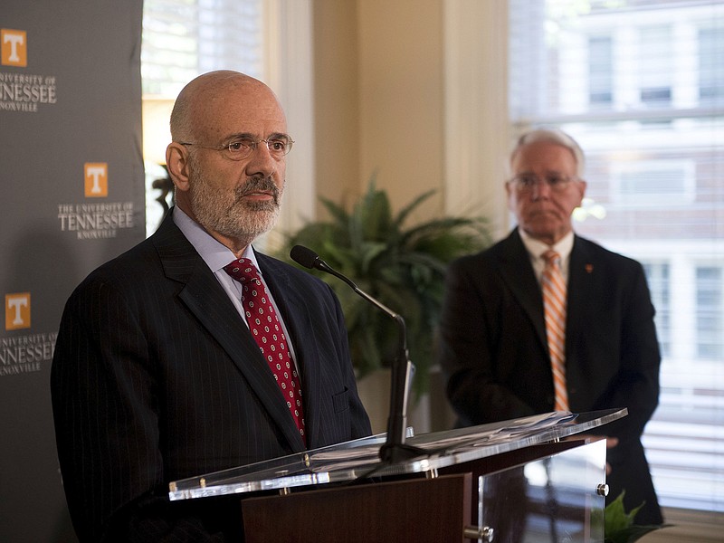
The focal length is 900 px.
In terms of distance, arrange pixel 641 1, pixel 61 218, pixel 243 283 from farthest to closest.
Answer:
pixel 641 1 → pixel 61 218 → pixel 243 283

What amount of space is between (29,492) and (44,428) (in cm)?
16

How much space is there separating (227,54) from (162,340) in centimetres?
242

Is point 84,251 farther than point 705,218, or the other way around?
point 705,218

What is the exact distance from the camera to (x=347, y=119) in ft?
15.0

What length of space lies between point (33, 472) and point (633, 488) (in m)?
1.86

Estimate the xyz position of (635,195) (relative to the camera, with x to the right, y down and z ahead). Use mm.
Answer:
(1265, -349, 4137)

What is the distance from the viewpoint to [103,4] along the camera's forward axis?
2375mm

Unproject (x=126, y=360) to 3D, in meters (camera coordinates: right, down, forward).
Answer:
(-0.42, 0.16, 1.58)

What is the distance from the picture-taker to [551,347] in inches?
114

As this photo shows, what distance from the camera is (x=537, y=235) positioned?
9.93 feet

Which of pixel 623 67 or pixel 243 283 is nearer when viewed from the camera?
pixel 243 283

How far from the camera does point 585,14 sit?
13.7 feet

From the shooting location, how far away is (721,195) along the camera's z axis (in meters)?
3.98

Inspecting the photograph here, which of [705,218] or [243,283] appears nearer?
[243,283]

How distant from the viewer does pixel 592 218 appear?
4211 mm

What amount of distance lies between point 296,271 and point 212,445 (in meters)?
0.56

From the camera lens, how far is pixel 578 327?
2895 millimetres

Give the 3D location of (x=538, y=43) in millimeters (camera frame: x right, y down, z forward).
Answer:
(842, -1088, 4281)

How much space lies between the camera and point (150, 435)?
1536mm

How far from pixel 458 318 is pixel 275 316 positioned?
120cm

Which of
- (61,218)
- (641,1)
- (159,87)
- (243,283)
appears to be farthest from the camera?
(641,1)

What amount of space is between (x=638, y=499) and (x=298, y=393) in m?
1.62
